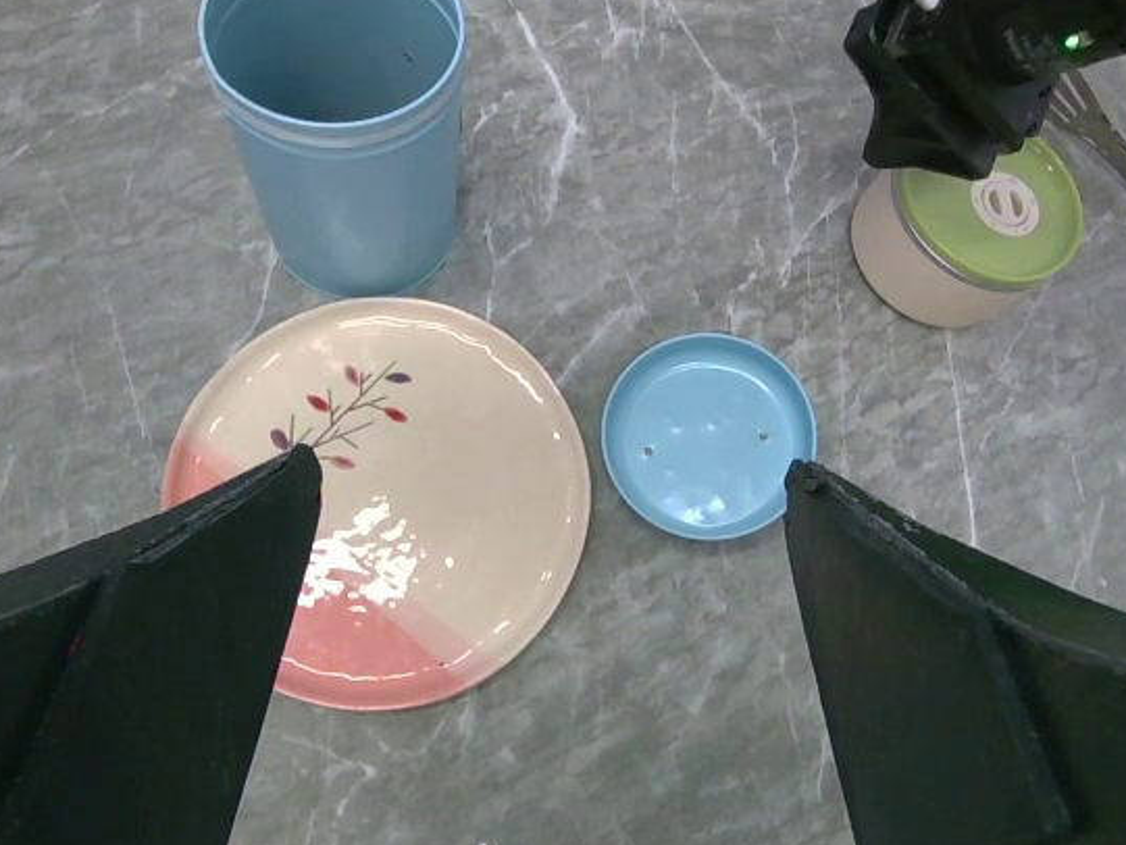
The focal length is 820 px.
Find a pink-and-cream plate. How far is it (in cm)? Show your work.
Position in the image: (444, 436)
Endpoints: (285, 323), (497, 669)
Size in pixels = sqrt((497 - 285)**2 + (669 - 323)**2) = 406 px
Physical size ~ 20.9 cm
Depth = focal length * physical size / size in pixels = 820 * 20.9 / 406 = 42.2 cm
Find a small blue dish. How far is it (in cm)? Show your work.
Position in the image: (706, 419)
Endpoints: (657, 524), (755, 346)
Size in pixels = sqrt((755 - 657)**2 + (524 - 346)**2) = 203 px
Physical size ~ 11.2 cm
Depth = focal length * physical size / size in pixels = 820 * 11.2 / 203 = 45.2 cm
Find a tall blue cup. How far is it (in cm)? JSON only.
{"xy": [331, 28], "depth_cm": 39.4}
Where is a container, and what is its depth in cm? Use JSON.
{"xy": [948, 248], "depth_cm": 45.0}
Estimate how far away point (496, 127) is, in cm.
51.0
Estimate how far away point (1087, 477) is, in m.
0.497
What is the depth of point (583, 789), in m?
0.391
